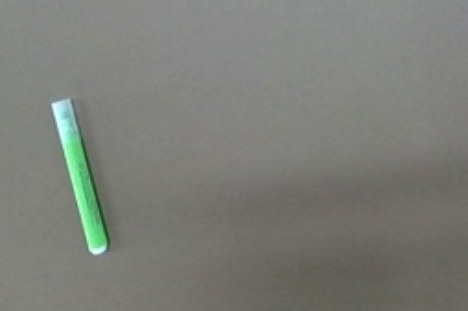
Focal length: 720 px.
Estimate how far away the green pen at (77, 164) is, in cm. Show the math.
Actual size: about 13.2 cm
Endpoints: (61, 100), (100, 253)
Size in the image = sqrt((100 - 61)^2 + (253 - 100)^2) = 158 px
Distance = focal length * actual size / size in the image = 720 * 13.2 / 158 = 60.2 cm
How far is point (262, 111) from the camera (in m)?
0.58
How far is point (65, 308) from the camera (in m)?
0.60
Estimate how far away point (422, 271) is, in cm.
58.7
